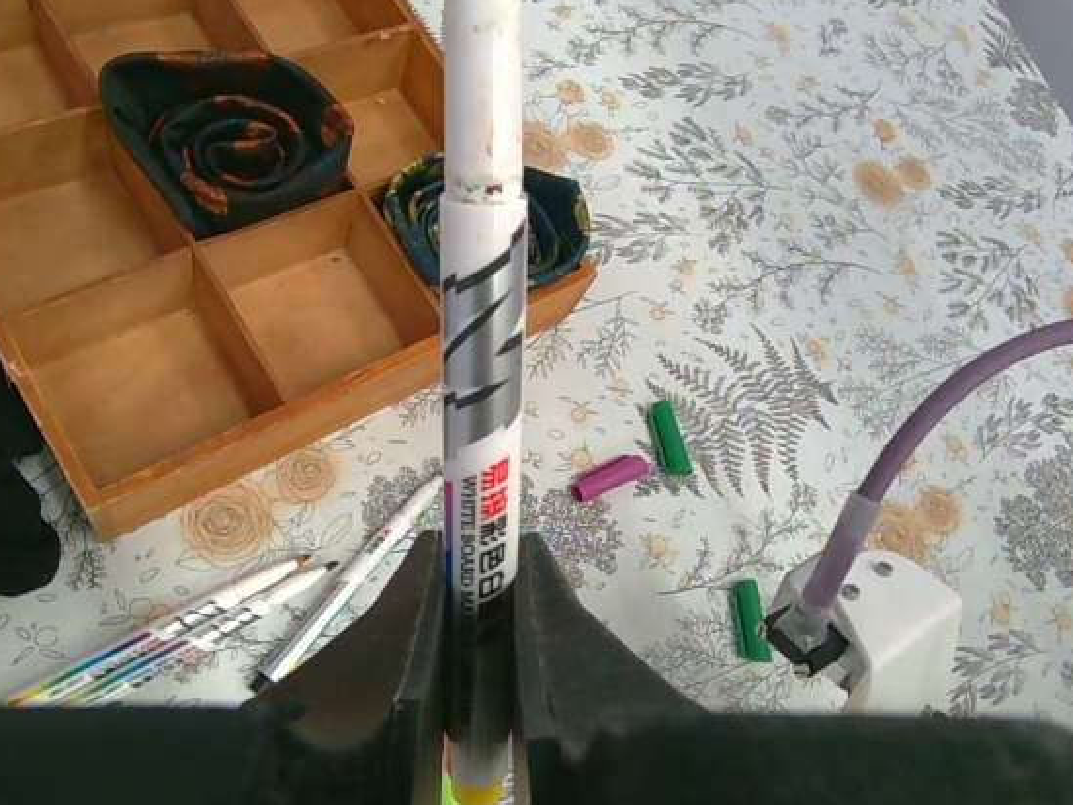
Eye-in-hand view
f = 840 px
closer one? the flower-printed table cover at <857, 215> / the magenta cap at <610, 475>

The magenta cap.

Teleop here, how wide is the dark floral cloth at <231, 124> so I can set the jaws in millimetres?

91 mm.

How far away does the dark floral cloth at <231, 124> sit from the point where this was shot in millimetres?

392 mm.

